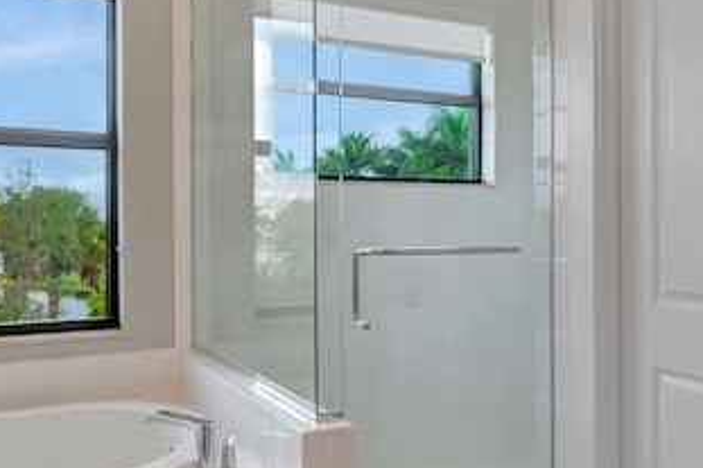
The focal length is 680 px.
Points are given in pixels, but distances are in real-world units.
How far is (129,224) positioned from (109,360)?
0.54 metres

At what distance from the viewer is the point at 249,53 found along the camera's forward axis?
2302mm

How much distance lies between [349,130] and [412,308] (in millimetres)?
724

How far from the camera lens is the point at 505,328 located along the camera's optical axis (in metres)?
2.32

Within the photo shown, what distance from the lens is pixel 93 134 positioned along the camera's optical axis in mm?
2690

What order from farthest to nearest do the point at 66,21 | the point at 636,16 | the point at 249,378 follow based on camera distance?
the point at 66,21
the point at 249,378
the point at 636,16

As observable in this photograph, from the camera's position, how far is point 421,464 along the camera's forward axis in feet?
8.16

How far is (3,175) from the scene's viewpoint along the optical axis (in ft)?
8.29

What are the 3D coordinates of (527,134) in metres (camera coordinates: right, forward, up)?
(0.54, 2.18, 0.31)

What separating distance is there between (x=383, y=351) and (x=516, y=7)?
1.27 metres

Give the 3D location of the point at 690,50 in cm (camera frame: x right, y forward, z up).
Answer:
(80, 173, 44)

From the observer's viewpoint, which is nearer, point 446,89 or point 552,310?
point 552,310

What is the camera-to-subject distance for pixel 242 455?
2.01m

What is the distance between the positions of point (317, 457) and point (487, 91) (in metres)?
1.45

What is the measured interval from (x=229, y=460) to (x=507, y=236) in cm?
113

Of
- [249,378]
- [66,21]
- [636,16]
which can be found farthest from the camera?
[66,21]

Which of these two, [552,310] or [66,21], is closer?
[552,310]

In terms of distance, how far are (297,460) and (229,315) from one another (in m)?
0.92

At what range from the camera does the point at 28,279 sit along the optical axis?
2.56 meters

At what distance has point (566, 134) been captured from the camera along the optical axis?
1992 mm

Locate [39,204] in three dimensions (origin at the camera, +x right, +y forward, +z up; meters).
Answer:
(-1.24, 2.59, 0.12)

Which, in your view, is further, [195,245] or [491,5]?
[195,245]

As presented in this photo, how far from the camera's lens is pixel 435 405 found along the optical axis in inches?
103
